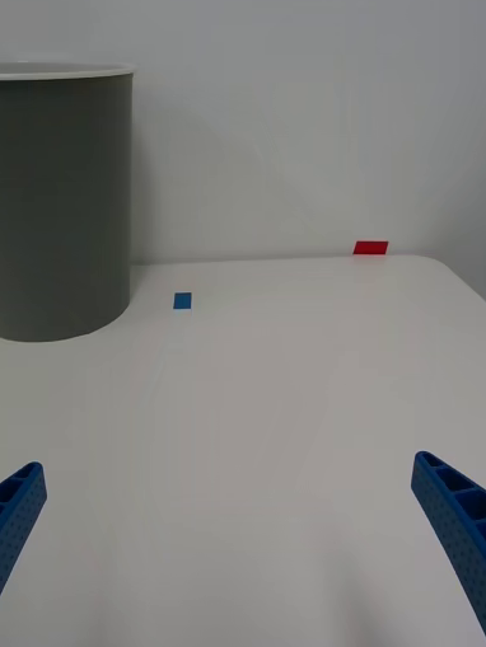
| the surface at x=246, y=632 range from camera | 0.246 m. |
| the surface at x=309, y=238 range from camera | 0.651 m. |
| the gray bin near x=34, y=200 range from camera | 0.414 m. |
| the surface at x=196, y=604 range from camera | 0.260 m. |
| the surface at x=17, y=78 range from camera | 0.357 m. |
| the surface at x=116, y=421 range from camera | 0.389 m. |
